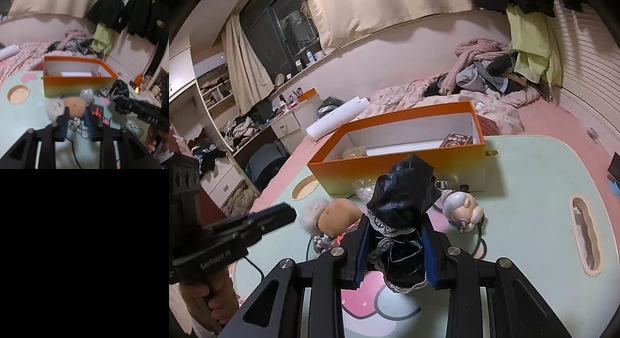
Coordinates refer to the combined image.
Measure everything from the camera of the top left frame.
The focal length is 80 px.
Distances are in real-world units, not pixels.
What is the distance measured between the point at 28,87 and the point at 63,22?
1.304 meters

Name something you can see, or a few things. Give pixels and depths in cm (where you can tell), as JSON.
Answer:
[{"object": "plastic bag", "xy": [86, 93], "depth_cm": 19.2}, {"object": "bead bracelet", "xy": [77, 125]}]

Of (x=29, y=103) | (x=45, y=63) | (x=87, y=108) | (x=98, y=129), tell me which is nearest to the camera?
(x=98, y=129)

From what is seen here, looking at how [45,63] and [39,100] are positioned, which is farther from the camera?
[45,63]

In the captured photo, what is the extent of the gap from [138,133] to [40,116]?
26.4cm

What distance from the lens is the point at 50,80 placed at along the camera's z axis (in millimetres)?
167

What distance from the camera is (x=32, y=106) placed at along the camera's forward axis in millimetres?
153

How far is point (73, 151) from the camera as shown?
4.22 inches

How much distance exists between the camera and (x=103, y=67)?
13.04 inches

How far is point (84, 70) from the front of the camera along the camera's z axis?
33.0 cm

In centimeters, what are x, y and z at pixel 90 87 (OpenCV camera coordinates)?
(1.6, 0.8, 22.8)

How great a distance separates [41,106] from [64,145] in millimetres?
103

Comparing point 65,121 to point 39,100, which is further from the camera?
point 39,100

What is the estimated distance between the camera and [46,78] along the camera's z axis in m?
0.158

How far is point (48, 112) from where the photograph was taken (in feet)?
0.435

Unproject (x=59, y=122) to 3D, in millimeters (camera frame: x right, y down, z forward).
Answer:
(-27, 42, 78)

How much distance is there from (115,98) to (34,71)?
280 mm

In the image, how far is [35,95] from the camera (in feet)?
0.596
